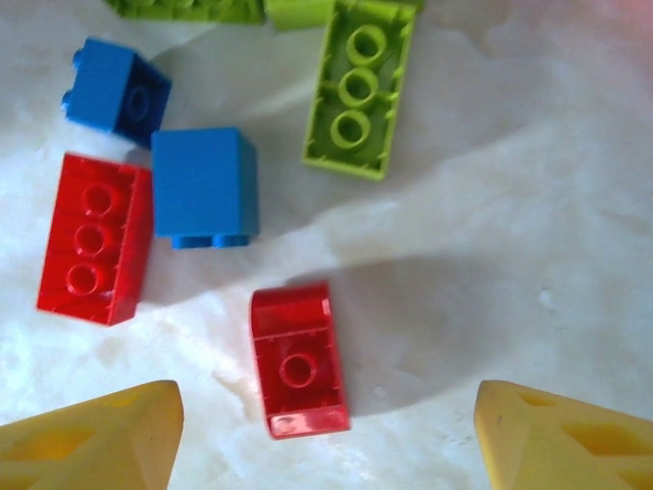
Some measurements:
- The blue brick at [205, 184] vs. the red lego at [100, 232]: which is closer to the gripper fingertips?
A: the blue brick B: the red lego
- A: the blue brick
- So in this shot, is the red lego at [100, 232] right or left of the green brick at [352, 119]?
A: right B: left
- B: left
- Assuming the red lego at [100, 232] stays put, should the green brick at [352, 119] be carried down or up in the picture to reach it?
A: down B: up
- A: down
